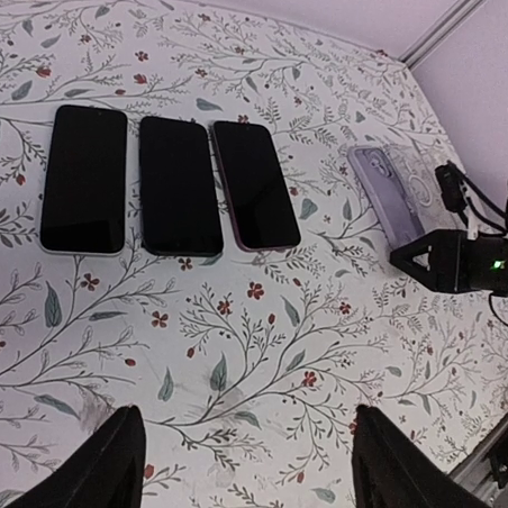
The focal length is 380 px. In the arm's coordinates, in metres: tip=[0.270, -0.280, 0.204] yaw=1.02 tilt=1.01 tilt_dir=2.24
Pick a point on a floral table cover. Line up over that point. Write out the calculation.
Floral table cover: at (246, 355)
Going straight down, the gripper lands at: (120, 415)
Gap right in the image ≈ 0.102 m
Gap up in the image ≈ 0.056 m
Image right, in the arm's axes = (cos(yaw), sin(yaw)) = (cos(1.02), sin(1.02)) = (0.523, 0.852)
Image up, in the arm's axes = (-sin(yaw), cos(yaw)) = (-0.852, 0.523)
Move = gap right · image right + gap up · image up = 0.102 · (0.523, 0.852) + 0.056 · (-0.852, 0.523) = (0.006, 0.116) m
Goal = tip + move = (0.270, -0.280) + (0.006, 0.116) = (0.276, -0.164) m
Distance to move = √(0.006² + 0.116²) = 0.116 m
Lined up already (within 0.02 m)? 0.116 ≥ 0.02, so no
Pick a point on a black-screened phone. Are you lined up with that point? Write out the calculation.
Black-screened phone: at (179, 203)
Going straight down, the gripper lands at: (120, 415)
Gap right in the image ≈ 0.031 m
Gap up in the image ≈ 0.181 m
Image right, in the arm's axes = (cos(yaw), sin(yaw)) = (cos(1.02), sin(1.02)) = (0.523, 0.852)
Image up, in the arm's axes = (-sin(yaw), cos(yaw)) = (-0.852, 0.523)
Move = gap right · image right + gap up · image up = 0.031 · (0.523, 0.852) + 0.181 · (-0.852, 0.523) = (-0.138, 0.121) m
Goal = tip + move = (0.270, -0.280) + (-0.138, 0.121) = (0.132, -0.159) m
Distance to move = √((-0.138)² + 0.121²) = 0.184 m
Lined up (within 0.02 m)? 0.184 ≥ 0.02, so no
